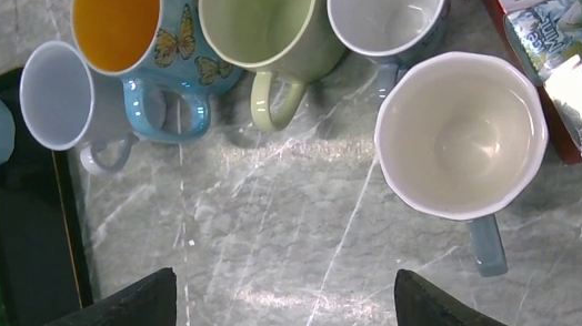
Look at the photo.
Distance from the fingertips to the green mug at (x=264, y=7): 269 mm.
To line the gripper up with the butterfly mug at (x=131, y=18), it needs to move 124 mm to the left.
The shiny packet at (x=574, y=57) lies at roughly 250 mm from the camera.
The arm's lateral step to align the jaws with the grey mug at (x=385, y=1) is 64 mm to the right.
Measured along the approach axis, the fingertips are short of the white mug at (x=461, y=134) by 173 mm.
The gripper's remaining advance to be level with the butterfly mug at (x=131, y=18) is 246 mm.
